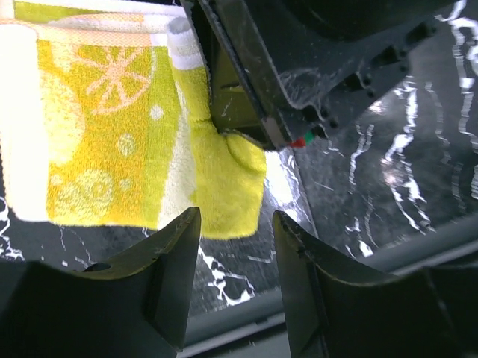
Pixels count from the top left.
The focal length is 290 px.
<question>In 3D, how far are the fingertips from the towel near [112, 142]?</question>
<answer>~8.8 cm</answer>
